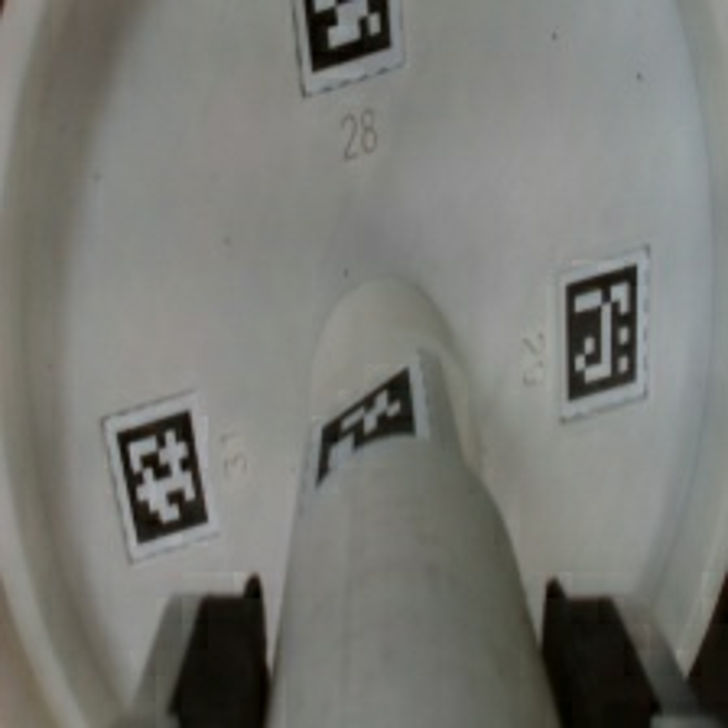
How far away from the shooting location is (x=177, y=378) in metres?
0.138

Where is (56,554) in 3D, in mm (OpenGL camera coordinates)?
(-86, -30, -141)

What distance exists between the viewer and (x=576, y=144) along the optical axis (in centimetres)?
13.4

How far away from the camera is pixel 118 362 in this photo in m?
0.135

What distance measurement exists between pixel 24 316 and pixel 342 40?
8.8 centimetres

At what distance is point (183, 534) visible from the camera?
5.77 inches

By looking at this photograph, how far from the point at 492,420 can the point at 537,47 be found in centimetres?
5.7

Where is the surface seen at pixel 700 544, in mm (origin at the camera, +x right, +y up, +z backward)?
(96, -30, -149)

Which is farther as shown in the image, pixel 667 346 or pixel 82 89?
pixel 667 346

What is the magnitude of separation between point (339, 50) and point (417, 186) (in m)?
0.027

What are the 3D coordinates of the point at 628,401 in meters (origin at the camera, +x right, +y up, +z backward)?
(0.075, -0.007, -0.149)

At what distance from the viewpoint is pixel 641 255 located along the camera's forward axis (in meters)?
0.141

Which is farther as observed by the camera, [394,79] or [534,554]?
[534,554]

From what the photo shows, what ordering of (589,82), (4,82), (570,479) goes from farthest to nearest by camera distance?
(570,479)
(589,82)
(4,82)

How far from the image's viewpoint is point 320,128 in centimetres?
12.9

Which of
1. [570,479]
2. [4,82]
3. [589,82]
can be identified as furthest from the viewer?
[570,479]

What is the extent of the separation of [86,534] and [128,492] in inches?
0.55

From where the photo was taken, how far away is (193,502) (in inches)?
5.70

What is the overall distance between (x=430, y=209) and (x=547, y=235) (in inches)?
1.27

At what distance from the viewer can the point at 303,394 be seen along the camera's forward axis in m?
0.141

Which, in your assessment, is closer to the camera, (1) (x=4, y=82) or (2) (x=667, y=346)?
(1) (x=4, y=82)

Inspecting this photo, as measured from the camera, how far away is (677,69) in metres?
0.131

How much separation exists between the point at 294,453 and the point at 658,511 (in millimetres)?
110
